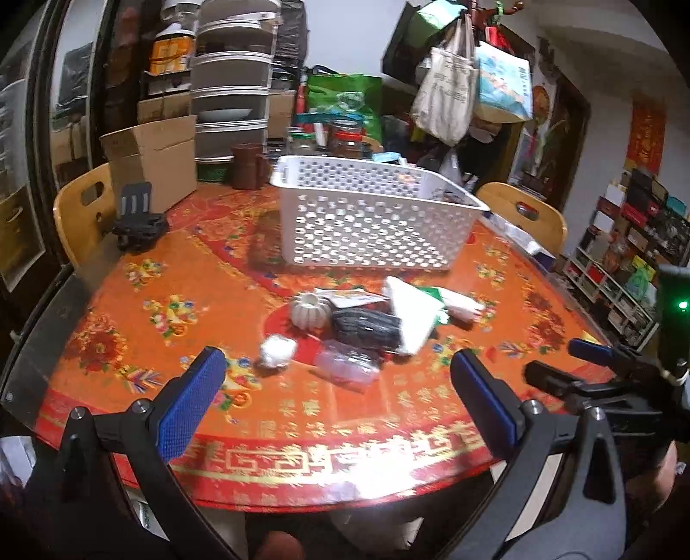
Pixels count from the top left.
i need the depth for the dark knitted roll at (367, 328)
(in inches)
~9.4 inches

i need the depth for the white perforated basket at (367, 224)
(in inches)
~12.7 inches

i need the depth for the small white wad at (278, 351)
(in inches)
~8.9 inches

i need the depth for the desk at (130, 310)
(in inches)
~10.0 inches

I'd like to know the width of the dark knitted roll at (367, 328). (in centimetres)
~3.8 centimetres

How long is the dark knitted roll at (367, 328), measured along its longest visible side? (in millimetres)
~67 millimetres

